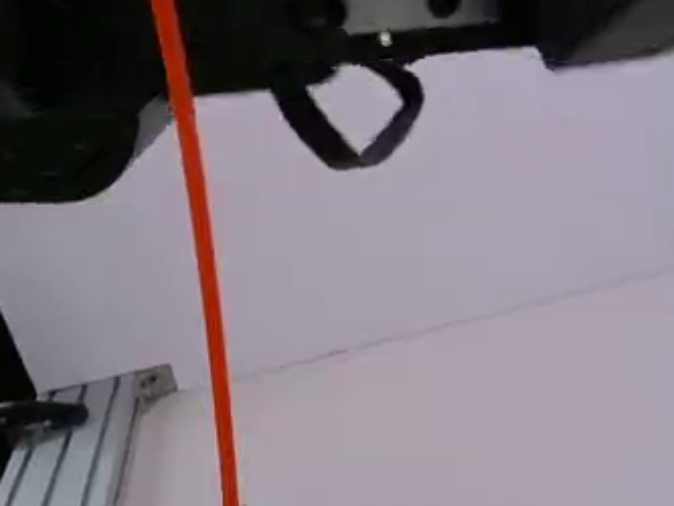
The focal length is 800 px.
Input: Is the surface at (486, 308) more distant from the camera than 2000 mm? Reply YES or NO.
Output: NO.
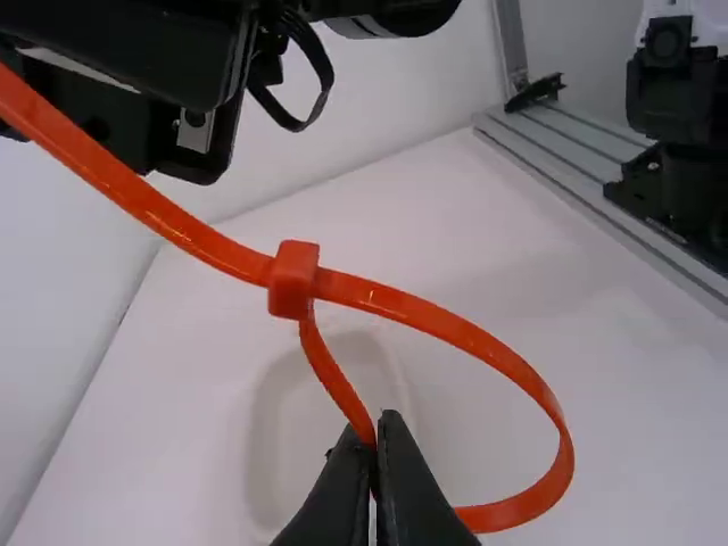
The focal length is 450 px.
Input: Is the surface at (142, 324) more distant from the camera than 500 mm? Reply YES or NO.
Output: YES.
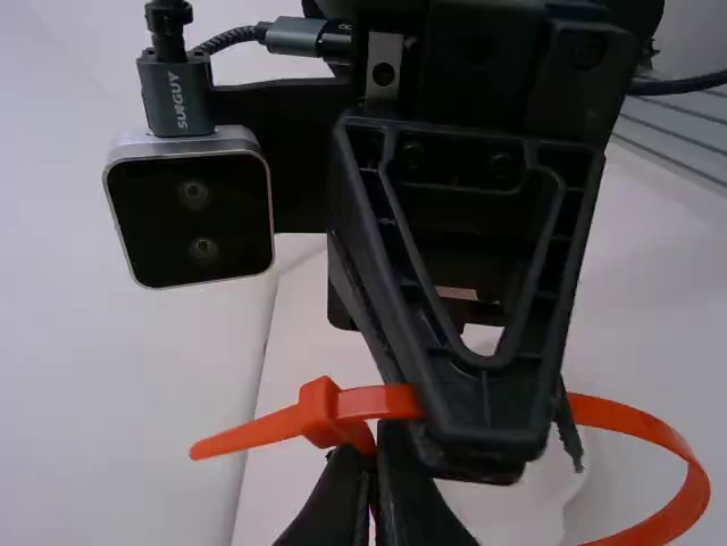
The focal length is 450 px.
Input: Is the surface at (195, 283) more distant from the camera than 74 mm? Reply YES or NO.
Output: YES.
